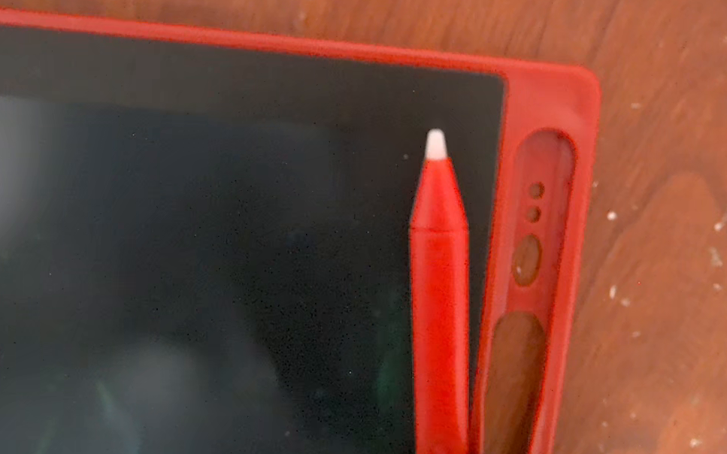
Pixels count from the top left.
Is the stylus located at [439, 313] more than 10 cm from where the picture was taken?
Nope.
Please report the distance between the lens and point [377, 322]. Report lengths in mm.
88 mm.
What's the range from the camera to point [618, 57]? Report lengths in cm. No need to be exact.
7 cm.
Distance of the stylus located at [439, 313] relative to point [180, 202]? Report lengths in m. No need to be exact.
0.04 m.
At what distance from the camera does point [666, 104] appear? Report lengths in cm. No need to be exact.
7 cm.
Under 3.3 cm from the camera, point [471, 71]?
Nope.
